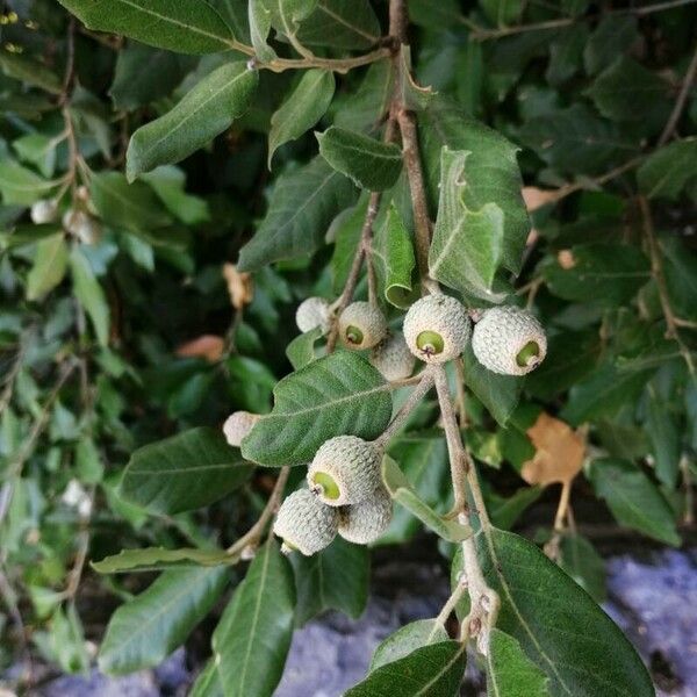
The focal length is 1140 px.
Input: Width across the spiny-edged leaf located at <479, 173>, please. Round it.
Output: Approximately 2 centimeters.
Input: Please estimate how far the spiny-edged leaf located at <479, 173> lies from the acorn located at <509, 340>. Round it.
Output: Approximately 4 centimeters.
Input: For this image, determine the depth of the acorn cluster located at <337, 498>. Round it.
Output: Approximately 20 centimeters.
